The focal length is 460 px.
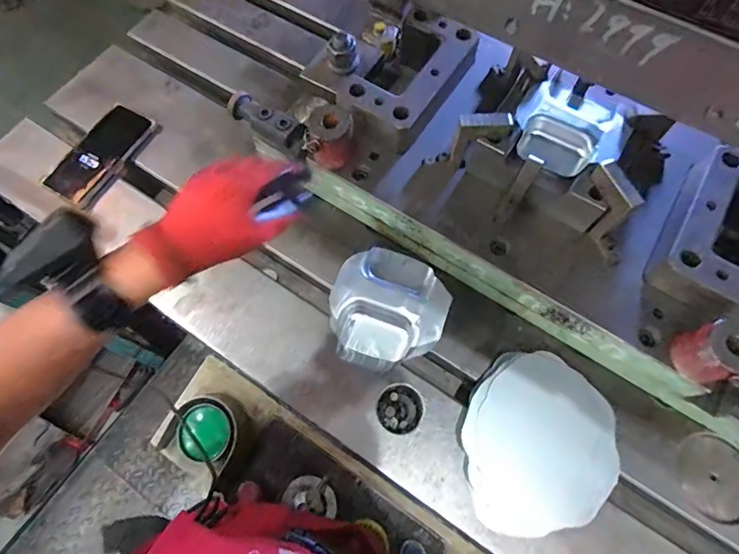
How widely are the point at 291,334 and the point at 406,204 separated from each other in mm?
212

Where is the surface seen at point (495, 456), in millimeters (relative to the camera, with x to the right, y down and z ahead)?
(135, 190, 516)

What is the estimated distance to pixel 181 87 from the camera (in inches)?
27.23

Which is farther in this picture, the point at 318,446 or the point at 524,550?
the point at 318,446

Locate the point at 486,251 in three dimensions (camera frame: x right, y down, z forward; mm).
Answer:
(133, -30, 528)

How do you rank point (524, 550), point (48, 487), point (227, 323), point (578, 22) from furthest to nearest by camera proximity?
point (48, 487), point (227, 323), point (524, 550), point (578, 22)

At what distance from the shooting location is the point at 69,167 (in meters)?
0.630

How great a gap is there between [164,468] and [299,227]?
0.989m

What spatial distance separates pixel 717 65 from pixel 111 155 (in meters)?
0.689

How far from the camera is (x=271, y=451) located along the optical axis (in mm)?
600

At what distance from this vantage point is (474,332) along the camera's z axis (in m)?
0.577

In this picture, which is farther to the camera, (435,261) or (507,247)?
(435,261)

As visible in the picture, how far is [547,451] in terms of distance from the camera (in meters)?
0.511

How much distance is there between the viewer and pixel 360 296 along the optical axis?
47.0 centimetres

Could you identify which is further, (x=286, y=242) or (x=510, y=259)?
(x=286, y=242)

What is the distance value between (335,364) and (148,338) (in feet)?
3.380

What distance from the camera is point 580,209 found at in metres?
0.488

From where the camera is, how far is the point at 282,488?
0.588 metres

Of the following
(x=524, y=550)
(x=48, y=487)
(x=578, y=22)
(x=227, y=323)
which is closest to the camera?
(x=578, y=22)

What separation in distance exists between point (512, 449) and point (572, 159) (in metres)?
0.317

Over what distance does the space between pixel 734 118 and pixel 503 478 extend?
15.73 inches

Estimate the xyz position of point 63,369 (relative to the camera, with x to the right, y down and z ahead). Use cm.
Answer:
(-23.2, 6.9, 35.5)

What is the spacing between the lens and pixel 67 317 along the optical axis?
339 mm
